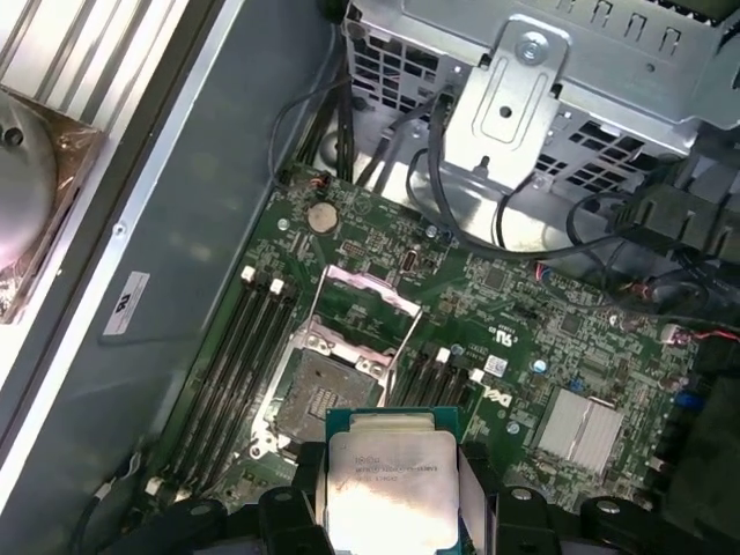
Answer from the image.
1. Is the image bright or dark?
Bright overall
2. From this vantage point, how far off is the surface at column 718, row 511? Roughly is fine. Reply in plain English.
From the look of it, the surface at column 718, row 511 is 0.24m from the camera.
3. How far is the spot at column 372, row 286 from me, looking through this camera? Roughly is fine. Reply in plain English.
Measured from the camera, the spot at column 372, row 286 is 0.31m away.
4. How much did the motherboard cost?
Can't tell from the photo
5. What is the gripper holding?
It is holding a square CPU with a silver metal top and green edges.
